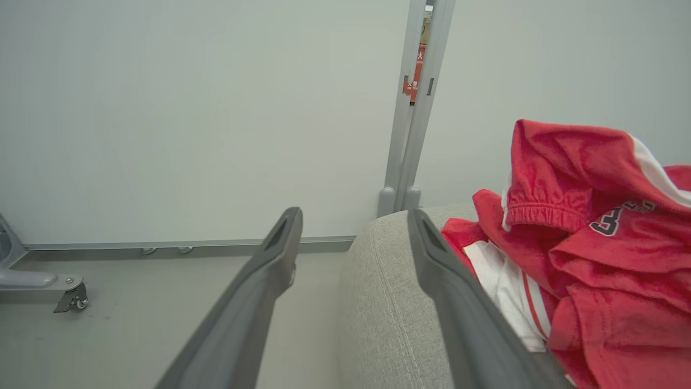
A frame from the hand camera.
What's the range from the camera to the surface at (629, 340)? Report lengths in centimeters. 15.3 centimeters
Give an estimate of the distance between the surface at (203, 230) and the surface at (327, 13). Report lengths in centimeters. 57.9 centimeters
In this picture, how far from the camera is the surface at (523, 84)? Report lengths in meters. 0.575 meters
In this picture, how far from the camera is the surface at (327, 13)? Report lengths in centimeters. 47.2 centimeters
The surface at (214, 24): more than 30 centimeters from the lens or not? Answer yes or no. yes
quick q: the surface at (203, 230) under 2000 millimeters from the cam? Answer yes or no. yes
